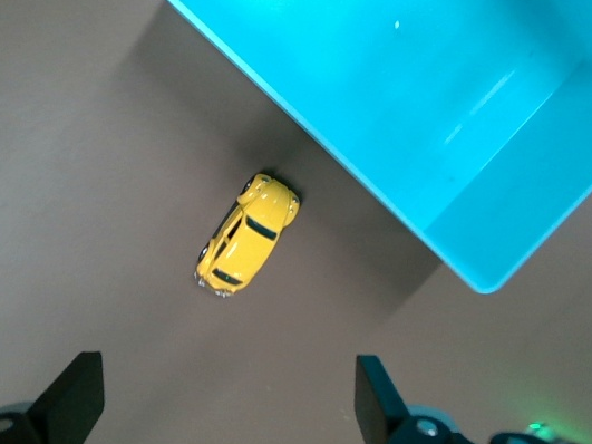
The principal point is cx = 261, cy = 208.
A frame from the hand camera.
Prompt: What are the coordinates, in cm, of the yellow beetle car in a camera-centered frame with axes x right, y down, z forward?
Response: (-1.3, 2.5, 34.2)

